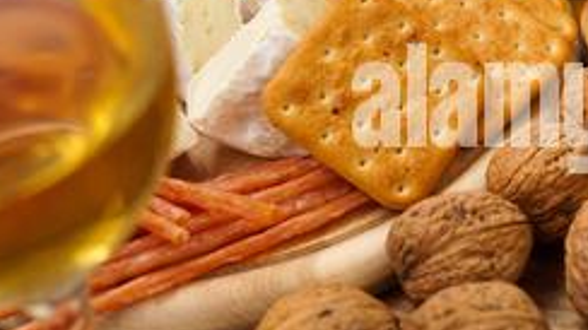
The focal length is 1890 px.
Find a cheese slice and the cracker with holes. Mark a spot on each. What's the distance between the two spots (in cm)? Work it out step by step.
Cheese slice: pixel (244, 87), depth ≈ 56.6 cm
Cracker with holes: pixel (345, 107), depth ≈ 56.6 cm
Difference in the image plane ≈ 3.1 cm
Depth difference = 56.6 - 56.6 = 0.0 cm
Total distance = √(difference in the image plane² + depth difference²) = √(3.1² + 0.0²) = 3.1 cm
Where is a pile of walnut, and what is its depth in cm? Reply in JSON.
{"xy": [485, 263], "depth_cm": 51.5}
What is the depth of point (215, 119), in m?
0.57
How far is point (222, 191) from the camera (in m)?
0.56
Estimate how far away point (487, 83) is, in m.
0.59
